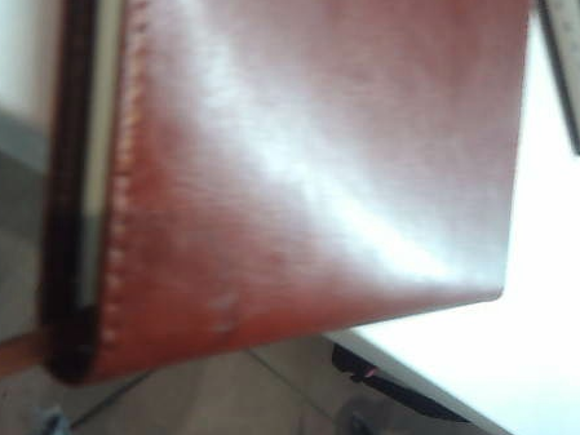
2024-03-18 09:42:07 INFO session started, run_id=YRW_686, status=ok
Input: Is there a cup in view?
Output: No, there isn't one.
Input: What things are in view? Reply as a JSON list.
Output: ["reddish-brown stitched cover", "white surface", "tiled floor", "dark object at the right edge"]
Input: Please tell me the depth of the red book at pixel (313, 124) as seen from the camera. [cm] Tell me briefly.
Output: The red book at pixel (313, 124) lies at roughly 13.4 centimetres from the camera.
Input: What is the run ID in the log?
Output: YRW_686
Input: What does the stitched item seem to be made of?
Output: It seems to be made of leather, or something that looks like it.
